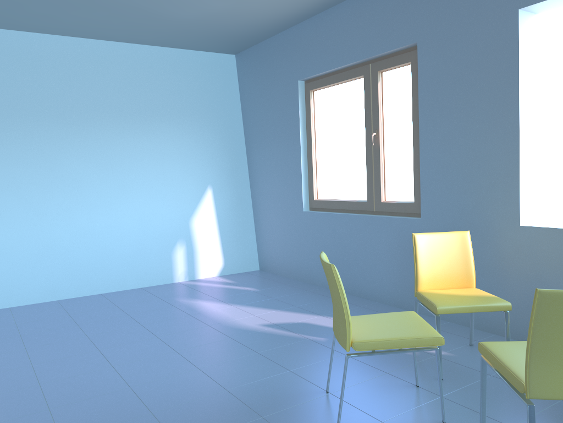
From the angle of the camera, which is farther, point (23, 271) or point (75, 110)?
point (75, 110)

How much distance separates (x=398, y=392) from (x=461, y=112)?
1854mm

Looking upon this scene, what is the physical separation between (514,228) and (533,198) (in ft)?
0.77

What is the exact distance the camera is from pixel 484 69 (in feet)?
10.0

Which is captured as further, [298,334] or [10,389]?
[298,334]

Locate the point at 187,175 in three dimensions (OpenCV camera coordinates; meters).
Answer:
(-1.01, -0.38, 5.25)

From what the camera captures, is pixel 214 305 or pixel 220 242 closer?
pixel 214 305

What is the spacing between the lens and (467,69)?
3.15 metres

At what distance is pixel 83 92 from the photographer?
4754 mm

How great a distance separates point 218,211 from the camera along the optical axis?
213 inches

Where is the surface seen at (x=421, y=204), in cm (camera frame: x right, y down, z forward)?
(102, -5, 355)

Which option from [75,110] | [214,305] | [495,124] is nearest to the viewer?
[495,124]

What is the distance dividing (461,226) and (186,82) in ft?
11.2

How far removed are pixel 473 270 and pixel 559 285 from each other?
0.47 m

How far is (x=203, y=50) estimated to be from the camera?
215 inches

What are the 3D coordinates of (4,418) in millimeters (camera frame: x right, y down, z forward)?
(-1290, 965, 2272)

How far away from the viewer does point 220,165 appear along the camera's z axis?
18.0 ft

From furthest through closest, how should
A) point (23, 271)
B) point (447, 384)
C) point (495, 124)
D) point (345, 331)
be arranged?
1. point (23, 271)
2. point (495, 124)
3. point (447, 384)
4. point (345, 331)

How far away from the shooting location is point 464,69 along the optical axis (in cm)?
317

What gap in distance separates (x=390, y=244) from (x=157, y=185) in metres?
2.52

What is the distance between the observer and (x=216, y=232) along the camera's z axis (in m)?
5.37

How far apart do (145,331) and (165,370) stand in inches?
31.2

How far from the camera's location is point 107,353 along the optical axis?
309 centimetres
